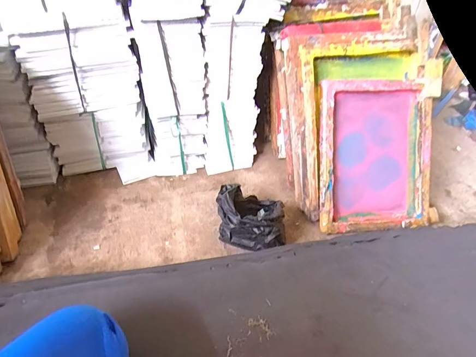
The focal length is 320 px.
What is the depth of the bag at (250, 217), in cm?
82.4
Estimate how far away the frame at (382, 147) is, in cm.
86.6
